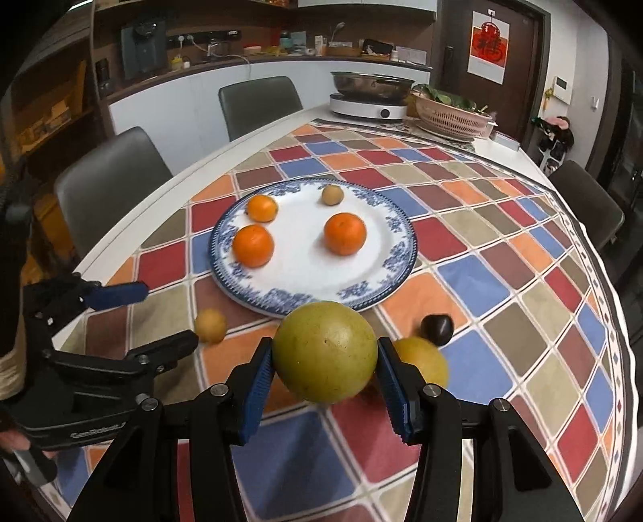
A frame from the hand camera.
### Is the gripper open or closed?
The gripper is open, with its jaws spread apart around a fruit.

### If you measured from the camera, would the spot at (203, 210) or the green fruit at (324, 351) be closer?
green fruit at (324, 351)

### please estimate depth for the spot at (158, 109)
Use metres. Digits only.
0.610

### Which sits in front relative to the camera, the spot at (386, 378) or the spot at (427, 277)?
spot at (386, 378)

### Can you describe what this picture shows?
A gripper reaches toward a round fruit on a colourful tiled table, with more fruit around and on a patterned plate, and chairs and kitchen shelves behind.

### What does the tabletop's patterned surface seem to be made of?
Ceramic tiles, or something that looks like them

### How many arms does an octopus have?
An octopus has eight arms.

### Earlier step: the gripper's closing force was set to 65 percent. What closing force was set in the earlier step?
65 percent

